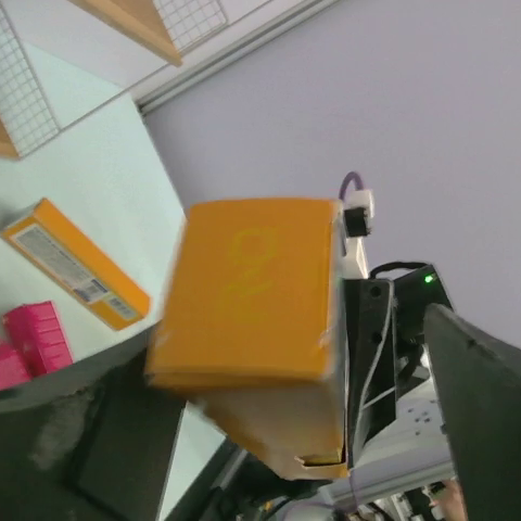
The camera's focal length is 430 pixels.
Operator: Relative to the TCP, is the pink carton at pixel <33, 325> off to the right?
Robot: No.
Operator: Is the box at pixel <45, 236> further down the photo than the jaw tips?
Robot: No.
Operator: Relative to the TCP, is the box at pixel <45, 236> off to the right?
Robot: No.
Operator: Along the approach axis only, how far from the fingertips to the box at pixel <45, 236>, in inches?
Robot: 9.5 inches.
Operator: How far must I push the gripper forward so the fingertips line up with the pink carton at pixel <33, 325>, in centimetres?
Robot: 13.6 centimetres.
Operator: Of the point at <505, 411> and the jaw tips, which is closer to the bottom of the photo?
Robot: The point at <505, 411>.
